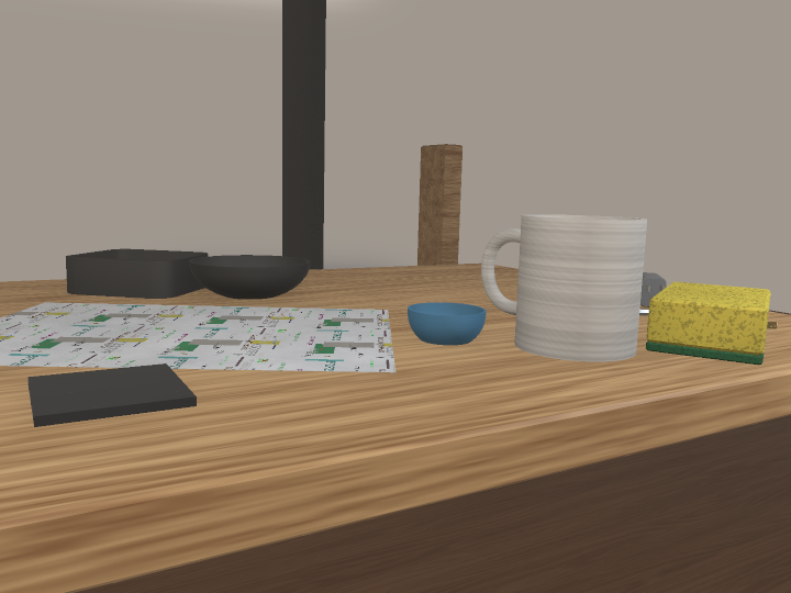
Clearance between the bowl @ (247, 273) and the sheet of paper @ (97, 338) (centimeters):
2.2 cm
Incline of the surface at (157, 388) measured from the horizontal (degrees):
0°
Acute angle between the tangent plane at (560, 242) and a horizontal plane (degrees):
90°
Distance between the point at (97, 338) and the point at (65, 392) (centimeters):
14.3 cm
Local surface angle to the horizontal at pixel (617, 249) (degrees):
90°
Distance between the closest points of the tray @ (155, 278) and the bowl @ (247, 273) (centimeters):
0.4 cm
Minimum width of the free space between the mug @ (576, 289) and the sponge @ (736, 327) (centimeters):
0.8 cm
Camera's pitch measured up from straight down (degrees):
81°
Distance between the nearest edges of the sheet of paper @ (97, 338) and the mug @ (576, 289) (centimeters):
7.7 cm
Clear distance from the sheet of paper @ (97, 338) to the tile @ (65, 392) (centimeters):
0.6 cm
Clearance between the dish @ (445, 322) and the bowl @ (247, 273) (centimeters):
16.5 cm
